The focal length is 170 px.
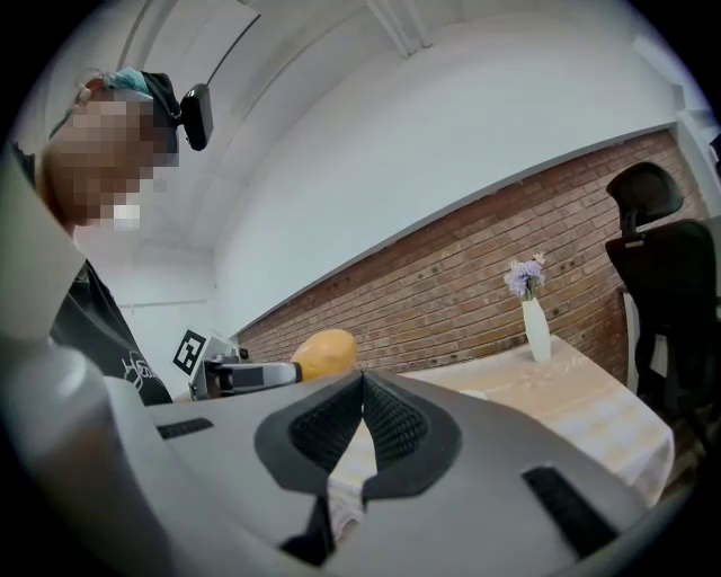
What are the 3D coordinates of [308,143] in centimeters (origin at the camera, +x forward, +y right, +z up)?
(117.5, -47.0, 124.2)

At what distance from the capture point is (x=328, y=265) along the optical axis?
106.2 cm

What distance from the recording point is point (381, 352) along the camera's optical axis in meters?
1.034

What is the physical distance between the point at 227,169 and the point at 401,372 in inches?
108.87

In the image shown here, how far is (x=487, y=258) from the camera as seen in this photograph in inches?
28.13

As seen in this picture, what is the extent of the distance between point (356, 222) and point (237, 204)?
2243 mm

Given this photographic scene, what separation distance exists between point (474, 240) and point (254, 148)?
2334mm

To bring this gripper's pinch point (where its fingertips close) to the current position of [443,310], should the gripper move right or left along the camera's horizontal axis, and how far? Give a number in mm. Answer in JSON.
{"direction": "right", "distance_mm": 429}

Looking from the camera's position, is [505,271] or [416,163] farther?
[416,163]

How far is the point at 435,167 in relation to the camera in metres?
0.694

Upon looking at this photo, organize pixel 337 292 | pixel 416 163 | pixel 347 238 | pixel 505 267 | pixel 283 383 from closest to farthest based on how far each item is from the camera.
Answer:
pixel 283 383 < pixel 505 267 < pixel 416 163 < pixel 347 238 < pixel 337 292

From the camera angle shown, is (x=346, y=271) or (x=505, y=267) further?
(x=346, y=271)

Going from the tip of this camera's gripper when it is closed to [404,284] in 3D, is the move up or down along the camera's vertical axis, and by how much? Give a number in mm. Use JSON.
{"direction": "up", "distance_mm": 69}

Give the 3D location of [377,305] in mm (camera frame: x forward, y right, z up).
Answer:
(1042, 95, -115)

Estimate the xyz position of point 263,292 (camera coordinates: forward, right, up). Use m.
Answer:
(1.549, -0.987, -0.051)

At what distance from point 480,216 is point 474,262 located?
0.232 meters

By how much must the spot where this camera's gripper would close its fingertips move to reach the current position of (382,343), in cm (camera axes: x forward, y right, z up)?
(92.3, 13.2, -29.6)

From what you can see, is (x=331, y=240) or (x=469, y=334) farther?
(x=331, y=240)

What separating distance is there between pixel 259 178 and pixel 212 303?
7.484 ft

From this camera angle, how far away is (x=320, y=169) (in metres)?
1.091

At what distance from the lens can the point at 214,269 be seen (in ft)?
8.631

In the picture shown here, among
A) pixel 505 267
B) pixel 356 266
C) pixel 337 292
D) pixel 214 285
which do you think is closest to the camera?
pixel 505 267

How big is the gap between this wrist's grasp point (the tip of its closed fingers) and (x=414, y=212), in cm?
82.1

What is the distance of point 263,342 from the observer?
6.240 ft

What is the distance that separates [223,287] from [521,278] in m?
3.333

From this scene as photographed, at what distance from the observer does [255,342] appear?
80.38 inches

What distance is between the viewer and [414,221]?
2.525ft
